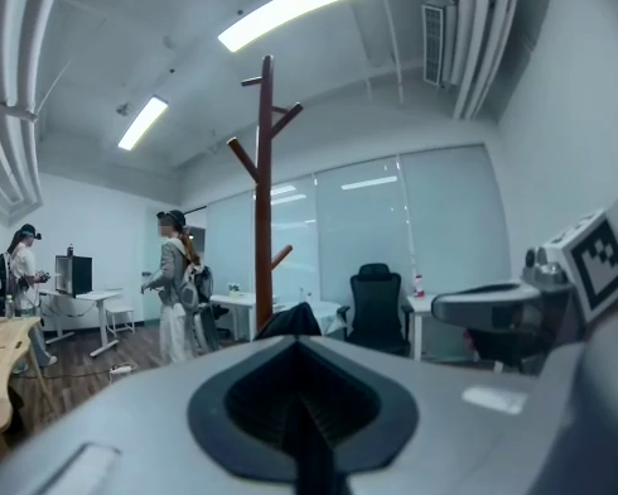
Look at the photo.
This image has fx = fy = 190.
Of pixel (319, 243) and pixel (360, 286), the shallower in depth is pixel (360, 286).
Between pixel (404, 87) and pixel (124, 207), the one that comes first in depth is pixel (404, 87).
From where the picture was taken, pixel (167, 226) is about 1.41 m away.
